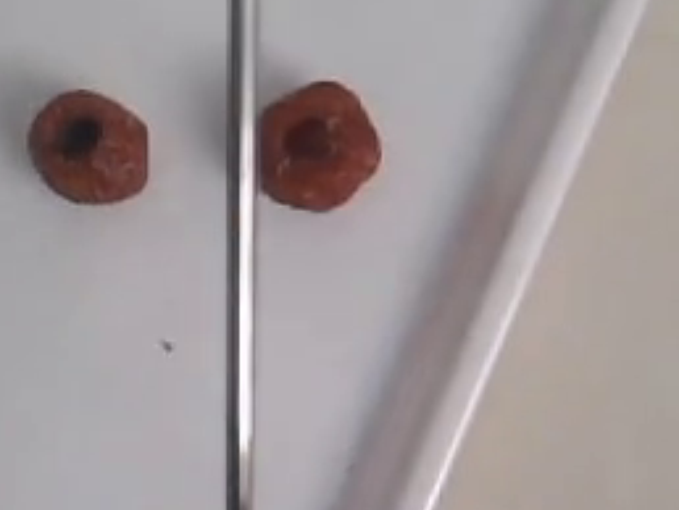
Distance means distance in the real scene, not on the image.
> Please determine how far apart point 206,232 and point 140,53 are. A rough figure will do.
Roughly 0.04 m.
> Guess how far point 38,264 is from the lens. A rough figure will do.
Roughly 0.28 m.
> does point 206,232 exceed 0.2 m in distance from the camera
Yes.
